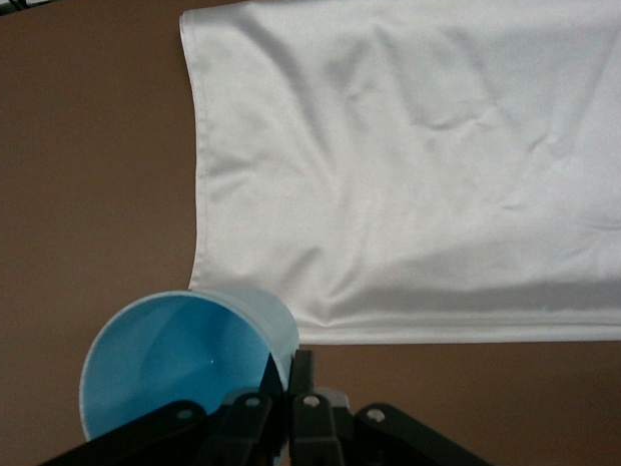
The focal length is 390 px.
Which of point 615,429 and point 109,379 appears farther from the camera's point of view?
point 615,429

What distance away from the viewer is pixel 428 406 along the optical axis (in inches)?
14.59

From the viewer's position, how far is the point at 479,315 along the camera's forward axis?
1.193ft

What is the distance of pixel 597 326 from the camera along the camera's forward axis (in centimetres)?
35.1

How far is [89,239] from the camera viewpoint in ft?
1.38

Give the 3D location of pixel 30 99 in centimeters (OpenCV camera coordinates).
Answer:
(-31.2, -14.8, 43.4)

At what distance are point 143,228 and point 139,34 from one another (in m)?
0.21

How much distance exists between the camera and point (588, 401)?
1.160 feet

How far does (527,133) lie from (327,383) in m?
0.31

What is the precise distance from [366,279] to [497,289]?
12.4 centimetres

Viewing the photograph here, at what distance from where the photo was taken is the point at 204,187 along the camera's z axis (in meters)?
0.41

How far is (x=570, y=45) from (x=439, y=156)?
0.16m

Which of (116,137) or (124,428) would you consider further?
(116,137)

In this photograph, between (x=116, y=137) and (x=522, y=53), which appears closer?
(x=522, y=53)

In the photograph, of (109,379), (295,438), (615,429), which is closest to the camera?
(295,438)

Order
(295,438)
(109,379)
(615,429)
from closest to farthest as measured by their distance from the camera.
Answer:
1. (295,438)
2. (109,379)
3. (615,429)

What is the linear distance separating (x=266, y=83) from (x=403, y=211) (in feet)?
0.62

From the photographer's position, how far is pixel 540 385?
1.178ft

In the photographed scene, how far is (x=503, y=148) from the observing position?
0.37m

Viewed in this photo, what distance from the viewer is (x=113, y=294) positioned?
414 millimetres

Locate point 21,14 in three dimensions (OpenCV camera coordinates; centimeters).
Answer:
(-32.3, -24.4, 43.9)

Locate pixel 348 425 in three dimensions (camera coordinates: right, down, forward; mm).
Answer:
(11, 57, 113)

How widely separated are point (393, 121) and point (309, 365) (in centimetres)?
29.7
